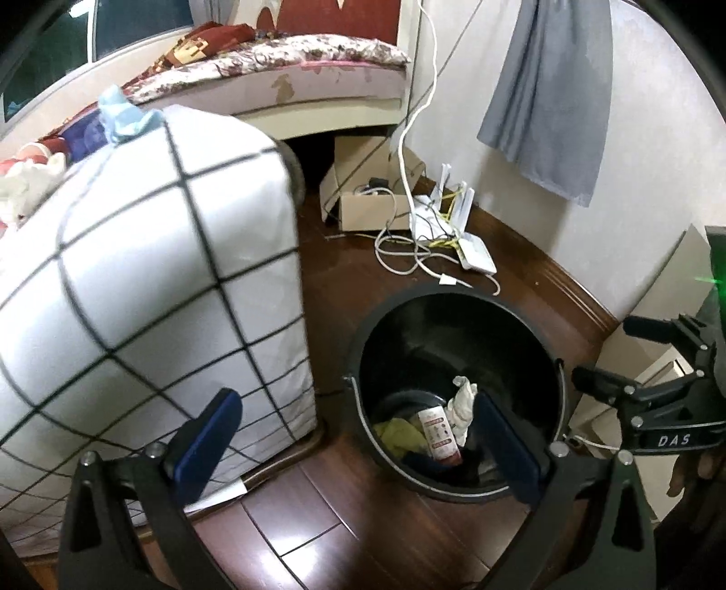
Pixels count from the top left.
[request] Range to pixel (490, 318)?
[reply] About 319 millimeters.
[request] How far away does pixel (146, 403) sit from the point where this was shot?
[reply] About 92 millimeters.
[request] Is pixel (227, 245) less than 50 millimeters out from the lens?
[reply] No.
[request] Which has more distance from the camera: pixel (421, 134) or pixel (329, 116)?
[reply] Pixel (421, 134).
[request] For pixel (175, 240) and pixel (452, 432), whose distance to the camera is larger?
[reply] Pixel (452, 432).
